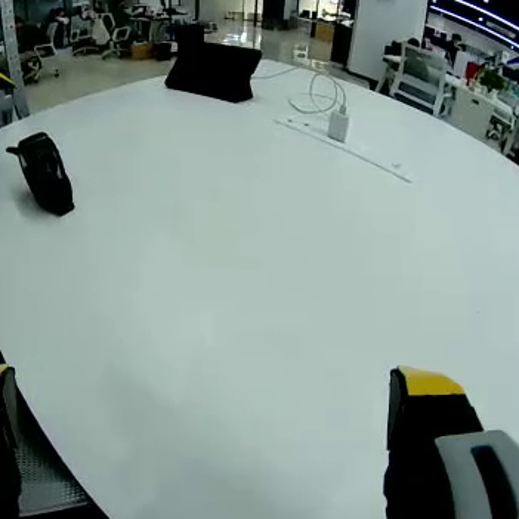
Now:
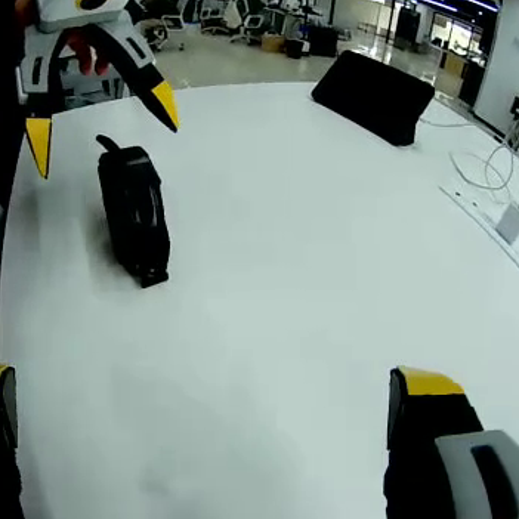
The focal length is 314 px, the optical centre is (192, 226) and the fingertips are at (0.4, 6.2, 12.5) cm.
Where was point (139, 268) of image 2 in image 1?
[55, 205]
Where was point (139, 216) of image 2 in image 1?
[49, 167]
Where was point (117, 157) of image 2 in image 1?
[29, 141]
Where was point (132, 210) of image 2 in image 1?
[44, 164]
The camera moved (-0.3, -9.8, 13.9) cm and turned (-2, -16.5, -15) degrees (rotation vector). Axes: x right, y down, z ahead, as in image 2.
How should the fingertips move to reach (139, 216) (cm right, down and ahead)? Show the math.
Match in image 1: (49, 167)
Lens distortion: too large to triangulate
Depth ≈ 22.9 cm
Right of the camera = (x − centre x) × depth ÷ focal length = (139 − 192) × 22.9 ÷ 314 = -3.9 cm
Down from the camera = (y − centre y) × depth ÷ focal length = (216 − 226) × 22.9 ÷ 314 = -0.7 cm
Offset = (right, down, depth) − fingertips = (-3.9, -0.7, 22.9) − (0.4, 6.2, 12.5) = (-4.3, -6.9, 10.4) cm
Would closing now pinch that exact spot? no
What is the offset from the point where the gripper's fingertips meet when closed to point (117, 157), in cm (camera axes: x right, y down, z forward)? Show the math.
Match in image 1: (29, 141)
Lens distortion: too large to triangulate
Depth ≈ 23.8 cm
Right of the camera ≈ -5.9 cm
Down from the camera ≈ -5.4 cm
Offset = (right, down, depth) − fingertips = (-5.9, -5.4, 23.8) − (0.4, 6.2, 12.5) = (-6.3, -11.6, 11.3) cm
Would closing now pinch that exact spot? no
